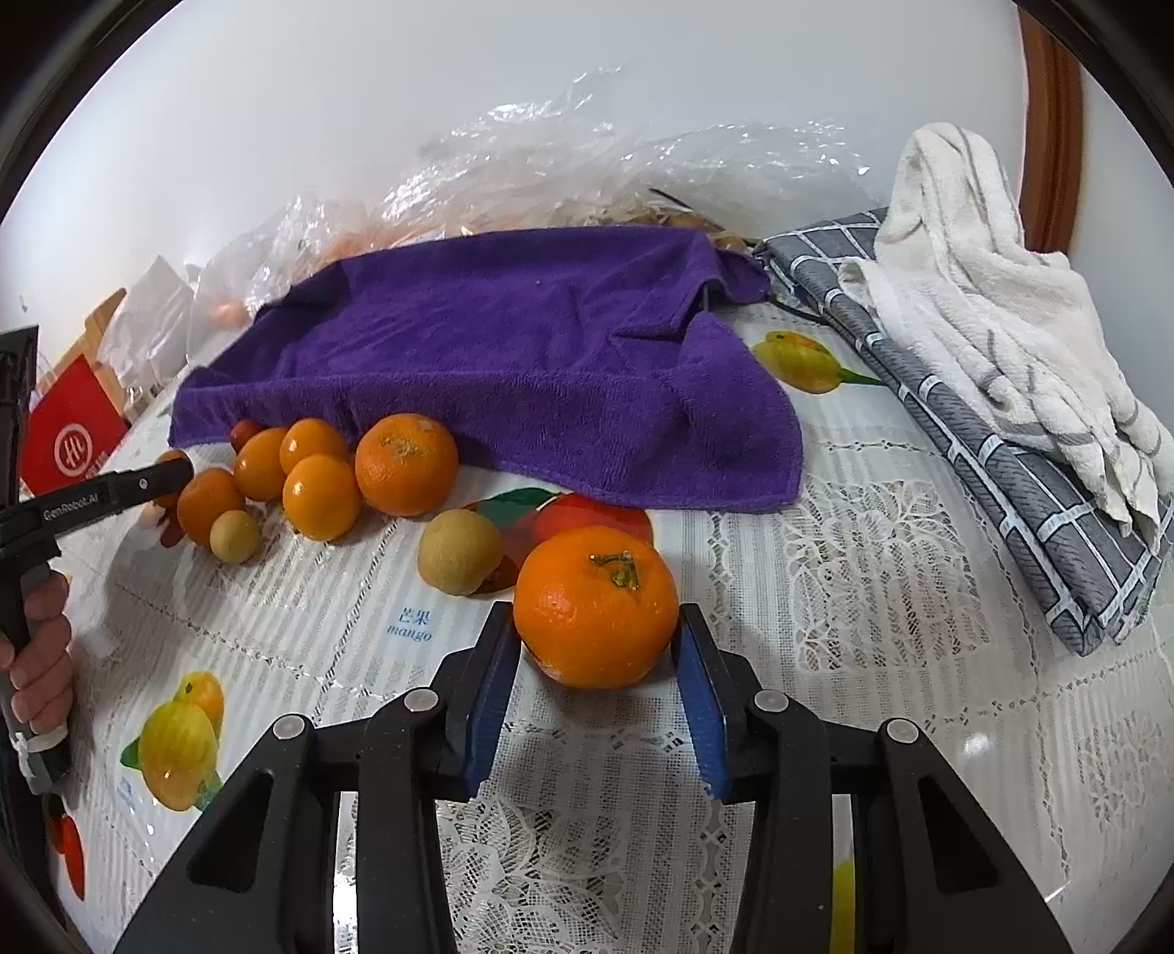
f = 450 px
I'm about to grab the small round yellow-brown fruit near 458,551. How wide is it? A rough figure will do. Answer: 1 inch
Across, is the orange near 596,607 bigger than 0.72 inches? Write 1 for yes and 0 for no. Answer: 1
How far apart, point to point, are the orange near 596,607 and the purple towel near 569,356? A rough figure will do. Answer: 6 inches
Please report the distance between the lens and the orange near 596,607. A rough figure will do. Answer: 4 inches
